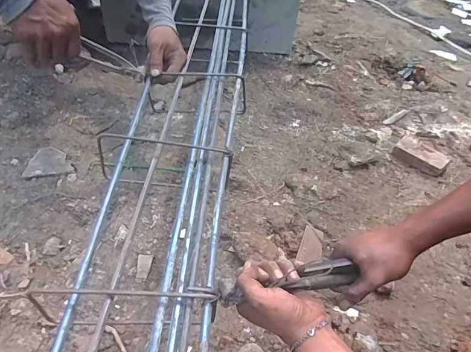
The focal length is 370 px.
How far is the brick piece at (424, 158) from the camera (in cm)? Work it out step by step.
Opposite edges: (395, 144), (446, 170)
Physical span ≈ 14.1 cm
Span in the image = √((446 - 395)² + (170 - 144)²) = 57 px
Depth = focal length × physical span / span in the image = 370 × 14.1 / 57 = 91.5 cm
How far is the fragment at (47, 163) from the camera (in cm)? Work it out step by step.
Opposite edges: (21, 175), (74, 168)
Physical span ≈ 11.7 cm
Span in the image = √((74 - 21)² + (175 - 168)²) = 53 px
Depth = focal length × physical span / span in the image = 370 × 11.7 / 53 = 81.7 cm
